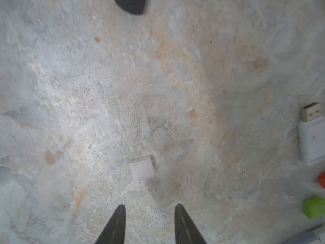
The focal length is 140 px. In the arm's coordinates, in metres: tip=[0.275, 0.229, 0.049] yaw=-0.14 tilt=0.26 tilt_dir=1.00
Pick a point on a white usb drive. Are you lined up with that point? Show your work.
White usb drive: at (311, 137)
Where the gripper would land: (146, 178)
Error right in the picture ≈ 0.158 m
Error up in the picture ≈ 0.035 m
Picture right, in the arm's axes = (cos(yaw), sin(yaw)) = (cos(-0.14), sin(-0.14)) = (0.990, -0.140)
Picture up, in the arm's axes = (-sin(yaw), cos(yaw)) = (0.140, 0.990)
Move = error right · picture right + error up · picture up = 0.158 · (0.990, -0.140) + 0.035 · (0.140, 0.990) = (0.161, 0.013) m
New position = tip + move = (0.275, 0.229) + (0.161, 0.013) = (0.436, 0.242) m
Distance to move = √(0.161² + 0.013²) = 0.162 m
Lined up (within 0.02 m)? 0.162 ≥ 0.02, so no
